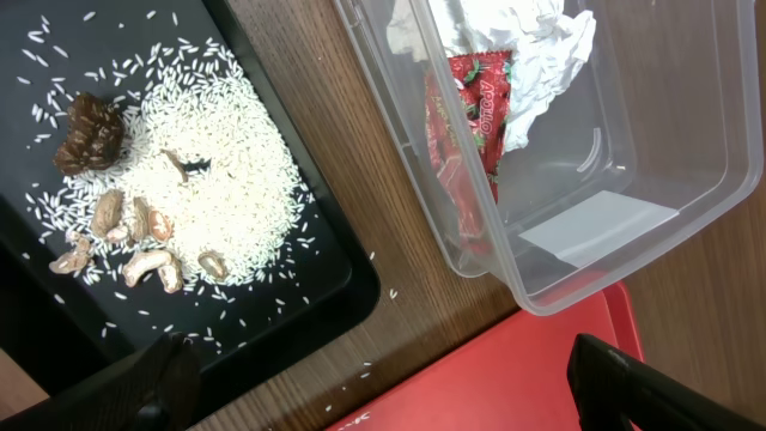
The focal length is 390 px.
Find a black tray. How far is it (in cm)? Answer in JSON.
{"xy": [336, 277], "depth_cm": 28.1}
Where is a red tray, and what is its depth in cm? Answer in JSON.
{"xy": [493, 387], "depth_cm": 34.5}
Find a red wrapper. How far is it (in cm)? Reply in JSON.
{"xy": [480, 70], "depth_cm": 25.3}
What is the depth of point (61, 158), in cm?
20.1
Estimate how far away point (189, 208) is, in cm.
24.2
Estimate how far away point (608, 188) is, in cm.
32.3
